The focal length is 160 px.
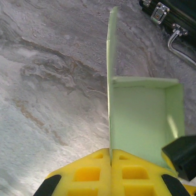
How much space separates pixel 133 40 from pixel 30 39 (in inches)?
7.99

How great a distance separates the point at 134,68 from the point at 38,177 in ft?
0.834

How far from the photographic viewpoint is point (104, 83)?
30.1 centimetres

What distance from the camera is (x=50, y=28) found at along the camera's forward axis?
323 millimetres

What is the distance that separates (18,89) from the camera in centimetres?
29.4

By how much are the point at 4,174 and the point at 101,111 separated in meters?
0.186

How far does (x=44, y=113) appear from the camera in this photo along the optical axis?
0.938ft

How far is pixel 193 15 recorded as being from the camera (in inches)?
10.59

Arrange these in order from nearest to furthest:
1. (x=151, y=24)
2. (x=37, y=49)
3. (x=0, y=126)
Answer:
(x=0, y=126), (x=37, y=49), (x=151, y=24)

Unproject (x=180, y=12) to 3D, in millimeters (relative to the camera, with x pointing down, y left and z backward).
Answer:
(-153, -148, -275)

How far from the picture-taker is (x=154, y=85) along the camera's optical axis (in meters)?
0.248

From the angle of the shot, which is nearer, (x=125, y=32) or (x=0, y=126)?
(x=0, y=126)

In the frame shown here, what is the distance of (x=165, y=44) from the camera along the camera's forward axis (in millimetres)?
323

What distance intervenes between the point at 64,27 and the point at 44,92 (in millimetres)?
139

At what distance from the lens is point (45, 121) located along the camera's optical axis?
0.927 feet

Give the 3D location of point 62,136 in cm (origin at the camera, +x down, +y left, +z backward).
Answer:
(6.6, 6.1, -27.8)
